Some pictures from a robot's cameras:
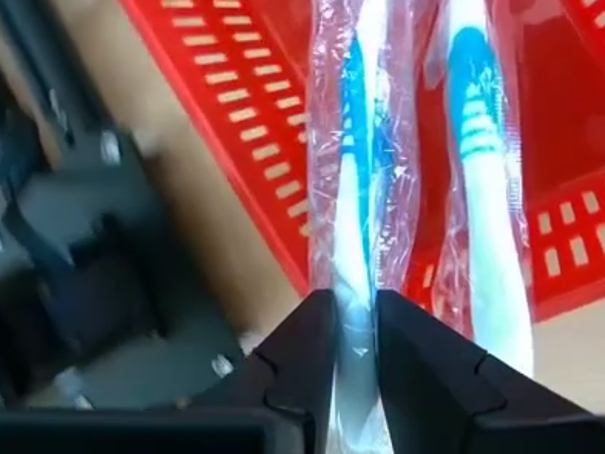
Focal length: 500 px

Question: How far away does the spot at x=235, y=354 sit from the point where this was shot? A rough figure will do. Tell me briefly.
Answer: 22cm.

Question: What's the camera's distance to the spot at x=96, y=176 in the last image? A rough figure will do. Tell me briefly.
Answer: The depth is 22cm.

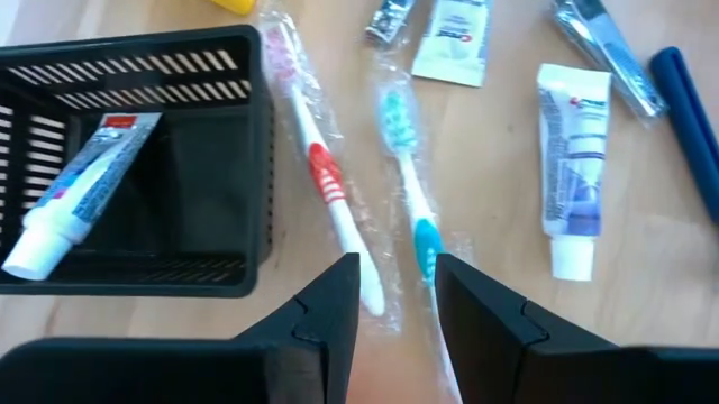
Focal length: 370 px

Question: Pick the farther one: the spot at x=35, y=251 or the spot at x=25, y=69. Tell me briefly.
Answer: Farther: the spot at x=25, y=69

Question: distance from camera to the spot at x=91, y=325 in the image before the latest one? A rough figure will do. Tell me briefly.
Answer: Maybe 19cm.

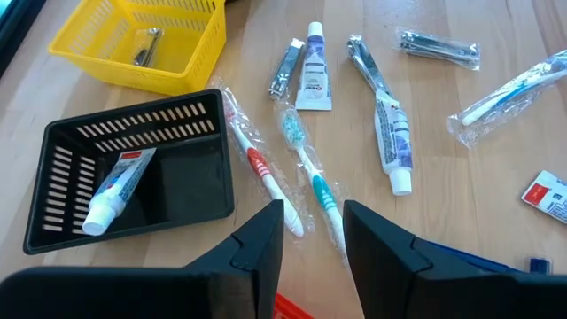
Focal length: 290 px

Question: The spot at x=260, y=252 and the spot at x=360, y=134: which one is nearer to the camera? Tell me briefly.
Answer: Pretty sure it's the spot at x=260, y=252.

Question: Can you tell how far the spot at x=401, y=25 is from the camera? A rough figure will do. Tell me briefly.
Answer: The depth is 33cm.

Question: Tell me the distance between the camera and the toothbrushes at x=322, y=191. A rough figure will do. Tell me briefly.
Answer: Roughly 25cm.

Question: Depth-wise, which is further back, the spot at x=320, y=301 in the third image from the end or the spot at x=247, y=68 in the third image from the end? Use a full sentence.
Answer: The spot at x=247, y=68 in the third image from the end is further away.

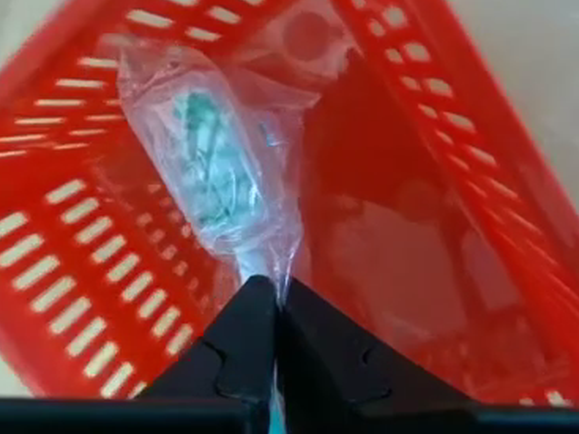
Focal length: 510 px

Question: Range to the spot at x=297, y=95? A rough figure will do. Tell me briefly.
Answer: The spot at x=297, y=95 sits about 13cm away.

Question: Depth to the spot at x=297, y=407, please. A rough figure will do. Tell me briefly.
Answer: Maybe 8cm.

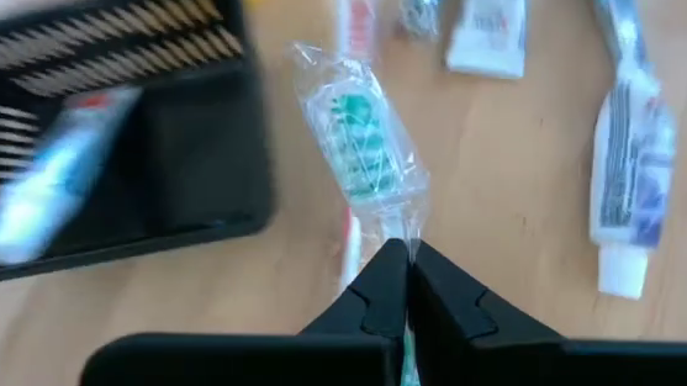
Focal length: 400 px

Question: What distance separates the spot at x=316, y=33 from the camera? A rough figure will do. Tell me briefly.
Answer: That's 21cm.

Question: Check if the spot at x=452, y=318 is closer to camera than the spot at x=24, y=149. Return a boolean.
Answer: true

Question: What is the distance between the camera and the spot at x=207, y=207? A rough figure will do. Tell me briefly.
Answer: 20cm or so.

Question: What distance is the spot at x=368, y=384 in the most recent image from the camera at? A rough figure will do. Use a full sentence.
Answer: The camera is 4cm from the spot at x=368, y=384 in the most recent image.

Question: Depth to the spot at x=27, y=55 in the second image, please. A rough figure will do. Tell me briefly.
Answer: It's roughly 17cm from the lens.

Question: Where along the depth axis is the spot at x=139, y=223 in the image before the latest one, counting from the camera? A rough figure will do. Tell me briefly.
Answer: 15cm from the camera.

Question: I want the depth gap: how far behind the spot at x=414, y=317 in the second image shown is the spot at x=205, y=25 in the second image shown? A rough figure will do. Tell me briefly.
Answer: About 3cm.

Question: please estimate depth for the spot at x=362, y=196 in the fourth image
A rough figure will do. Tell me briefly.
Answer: It's 14cm away.

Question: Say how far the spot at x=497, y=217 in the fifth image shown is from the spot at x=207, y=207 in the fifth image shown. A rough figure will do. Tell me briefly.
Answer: The distance is about 14cm.

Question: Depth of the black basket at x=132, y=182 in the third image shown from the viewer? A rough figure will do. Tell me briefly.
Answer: 24cm from the camera.

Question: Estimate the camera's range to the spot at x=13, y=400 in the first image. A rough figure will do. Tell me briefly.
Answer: 18cm, roughly.

